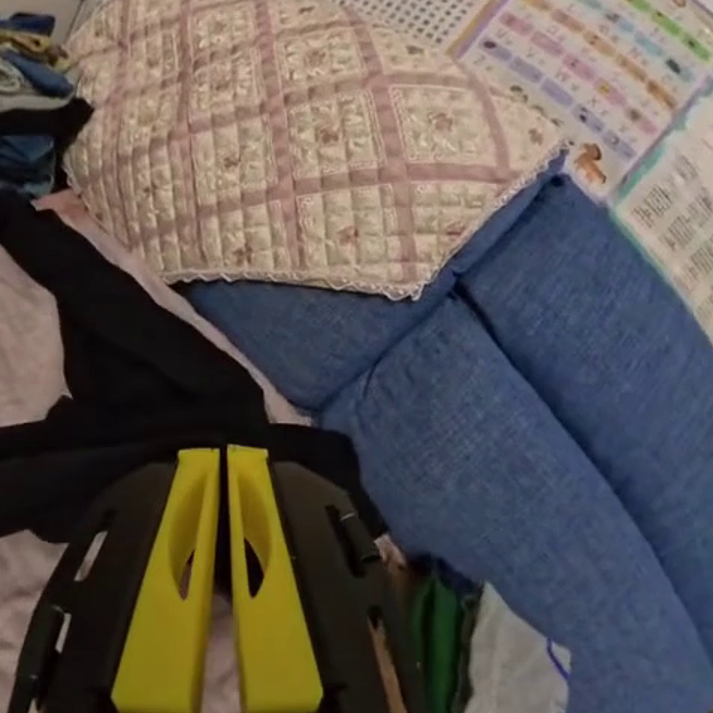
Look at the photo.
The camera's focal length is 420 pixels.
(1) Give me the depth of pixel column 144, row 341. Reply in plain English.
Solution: In camera coordinates, pixel column 144, row 341 has a depth of 672 mm.
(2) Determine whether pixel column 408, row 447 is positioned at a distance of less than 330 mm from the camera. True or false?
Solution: False.
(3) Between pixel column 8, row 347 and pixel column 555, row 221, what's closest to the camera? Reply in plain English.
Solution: Looking at pixel column 8, row 347 and pixel column 555, row 221, what sits nearer the lens is pixel column 8, row 347.
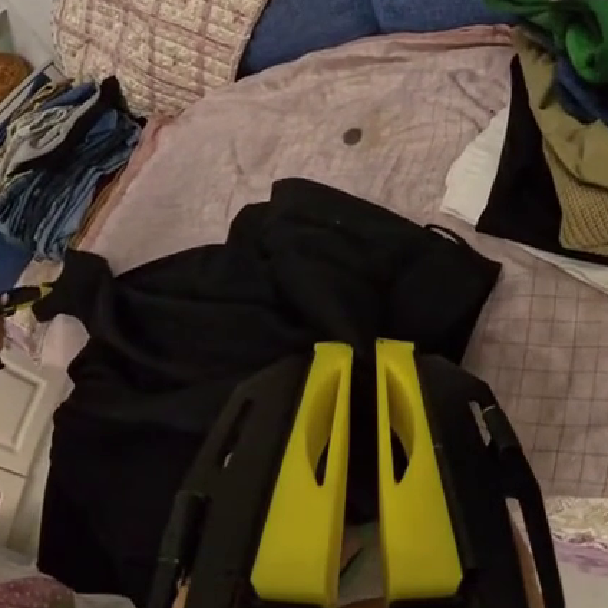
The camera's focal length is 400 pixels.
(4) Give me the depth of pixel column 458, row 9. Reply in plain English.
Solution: In camera coordinates, pixel column 458, row 9 has a depth of 642 mm.
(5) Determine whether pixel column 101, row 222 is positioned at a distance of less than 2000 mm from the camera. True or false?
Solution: True.
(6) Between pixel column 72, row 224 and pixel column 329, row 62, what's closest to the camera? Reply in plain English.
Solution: Looking at pixel column 72, row 224 and pixel column 329, row 62, what sits nearer the lens is pixel column 329, row 62.
